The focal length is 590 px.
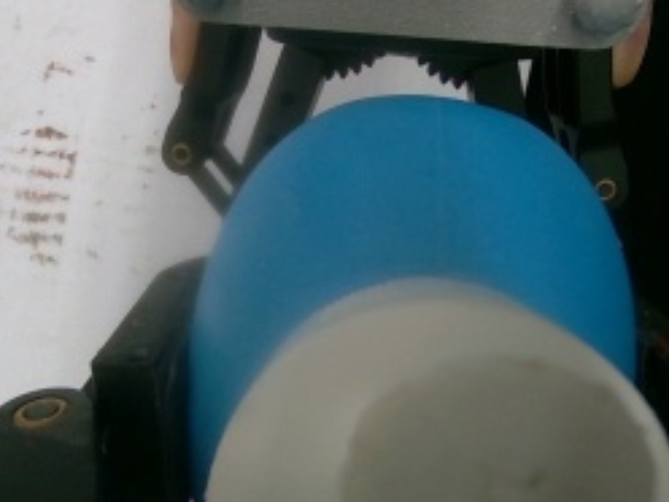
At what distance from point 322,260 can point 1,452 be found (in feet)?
0.14

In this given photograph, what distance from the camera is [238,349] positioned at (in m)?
0.07

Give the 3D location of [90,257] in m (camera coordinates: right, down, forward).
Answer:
(-0.131, 0.004, 0.309)

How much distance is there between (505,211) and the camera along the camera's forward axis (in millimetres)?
74

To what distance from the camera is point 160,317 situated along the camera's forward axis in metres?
0.08

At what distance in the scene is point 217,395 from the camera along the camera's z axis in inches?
2.96

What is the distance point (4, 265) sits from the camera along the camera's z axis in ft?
1.02

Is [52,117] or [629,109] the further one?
[629,109]

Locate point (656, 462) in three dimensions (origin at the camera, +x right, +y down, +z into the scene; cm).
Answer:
(2.9, 1.9, 5.4)

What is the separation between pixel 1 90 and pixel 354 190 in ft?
0.99

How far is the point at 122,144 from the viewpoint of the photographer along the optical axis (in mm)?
307

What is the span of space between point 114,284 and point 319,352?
10.99 inches

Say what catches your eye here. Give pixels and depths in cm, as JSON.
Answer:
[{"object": "white cap", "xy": [449, 433], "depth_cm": 5.3}, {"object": "blue shoulder", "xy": [422, 219], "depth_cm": 7.1}]

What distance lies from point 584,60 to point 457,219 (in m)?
0.11

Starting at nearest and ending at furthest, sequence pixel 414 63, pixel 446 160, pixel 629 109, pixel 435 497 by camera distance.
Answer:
pixel 435 497
pixel 446 160
pixel 414 63
pixel 629 109

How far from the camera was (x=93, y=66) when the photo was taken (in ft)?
1.00

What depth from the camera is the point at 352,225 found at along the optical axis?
0.235 ft

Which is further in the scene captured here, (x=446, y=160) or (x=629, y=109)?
(x=629, y=109)
